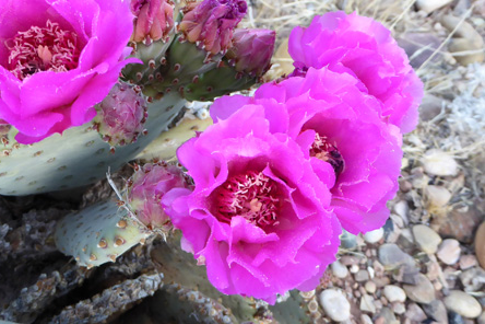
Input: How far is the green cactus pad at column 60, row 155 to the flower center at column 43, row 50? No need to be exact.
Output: ~8 centimetres
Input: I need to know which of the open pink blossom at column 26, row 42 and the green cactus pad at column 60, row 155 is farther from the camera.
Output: The green cactus pad
